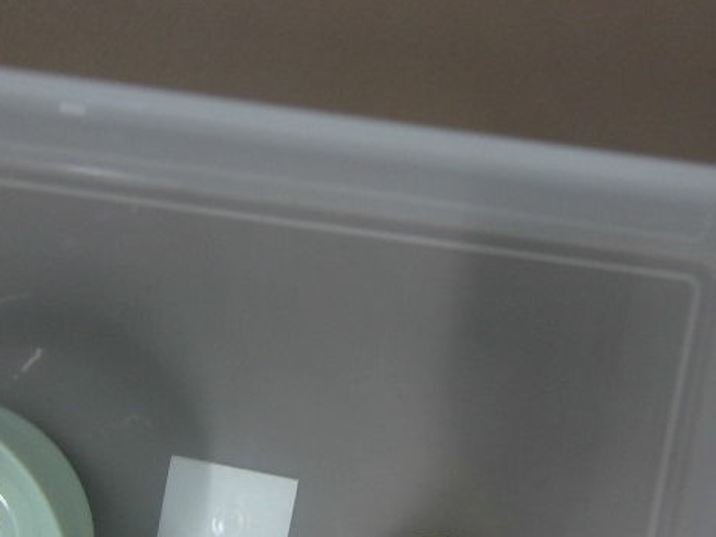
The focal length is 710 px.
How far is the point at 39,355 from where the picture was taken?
244mm

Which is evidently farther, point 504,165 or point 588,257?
point 588,257

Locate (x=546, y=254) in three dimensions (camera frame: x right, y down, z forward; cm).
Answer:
(6.3, -0.4, 23.9)

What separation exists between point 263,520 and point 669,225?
6.67 inches

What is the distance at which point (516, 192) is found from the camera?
239 mm

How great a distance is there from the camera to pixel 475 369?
0.240 meters

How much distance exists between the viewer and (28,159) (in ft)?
0.798

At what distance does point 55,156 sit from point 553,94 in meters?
0.168

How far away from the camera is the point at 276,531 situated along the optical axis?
242 mm

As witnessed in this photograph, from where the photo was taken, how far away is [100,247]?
9.56 inches

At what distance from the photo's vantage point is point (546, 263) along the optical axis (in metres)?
0.239

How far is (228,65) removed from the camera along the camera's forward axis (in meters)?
0.242

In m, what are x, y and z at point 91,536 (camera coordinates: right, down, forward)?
(-0.089, 0.089, 0.231)

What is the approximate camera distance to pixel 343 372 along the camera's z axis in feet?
0.791

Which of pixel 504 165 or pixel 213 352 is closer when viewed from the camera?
pixel 504 165

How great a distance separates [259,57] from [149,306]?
0.092 m

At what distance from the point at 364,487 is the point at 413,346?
0.169 feet

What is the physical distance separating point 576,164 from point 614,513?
5.95 inches

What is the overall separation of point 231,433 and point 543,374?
0.108m

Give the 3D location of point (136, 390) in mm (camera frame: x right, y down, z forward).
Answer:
(-76, 42, 243)
